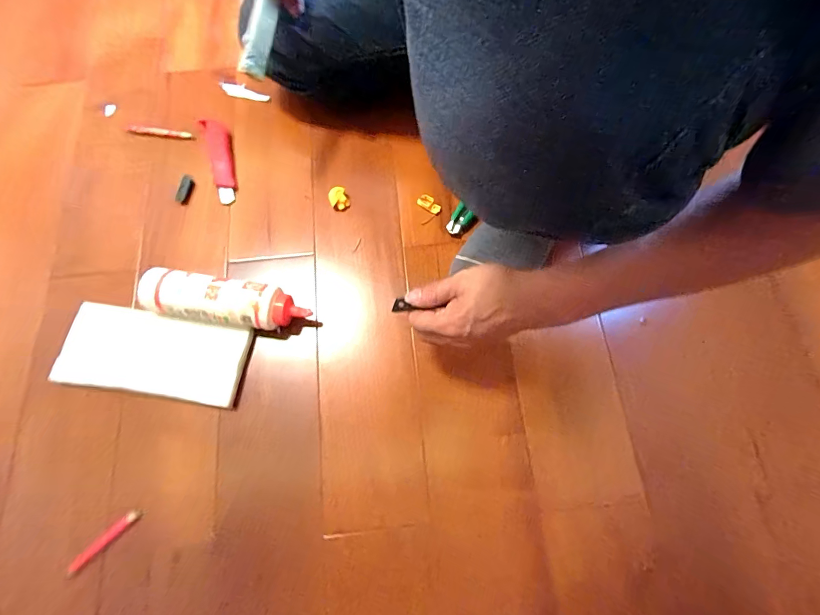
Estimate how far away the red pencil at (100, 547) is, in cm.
43.6
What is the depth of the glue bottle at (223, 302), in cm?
49.7
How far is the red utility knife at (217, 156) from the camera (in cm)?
59.6
